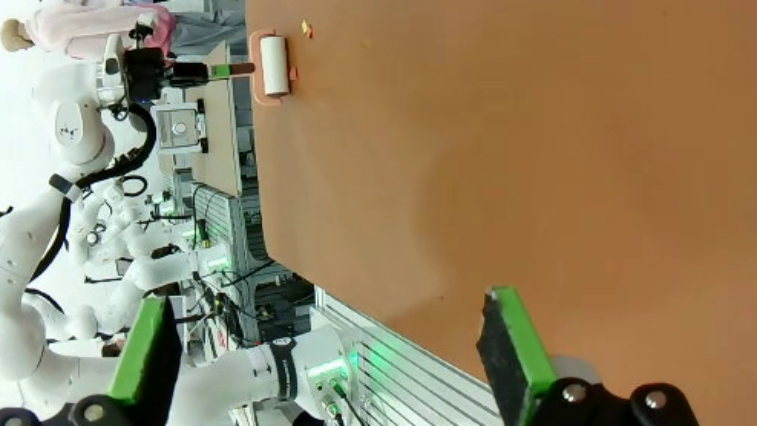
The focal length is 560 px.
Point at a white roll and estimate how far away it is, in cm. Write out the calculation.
Location: (271, 45)
Edge pixels: (272, 35), (277, 95)
Size in pixels = sqrt((277 - 272)**2 + (95 - 35)**2) = 60 px
Physical size ~ 10.6 cm
Depth = focal length * physical size / size in pixels = 560 * 10.6 / 60 = 98.9 cm
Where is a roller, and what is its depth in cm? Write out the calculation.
Location: (271, 77)
Edge pixels: (270, 31), (275, 103)
Size in pixels = sqrt((275 - 270)**2 + (103 - 31)**2) = 72 px
Physical size ~ 12.9 cm
Depth = focal length * physical size / size in pixels = 560 * 12.9 / 72 = 100.3 cm
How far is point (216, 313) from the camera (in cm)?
261.1
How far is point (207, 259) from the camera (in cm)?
258.6
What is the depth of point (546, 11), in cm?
41.0
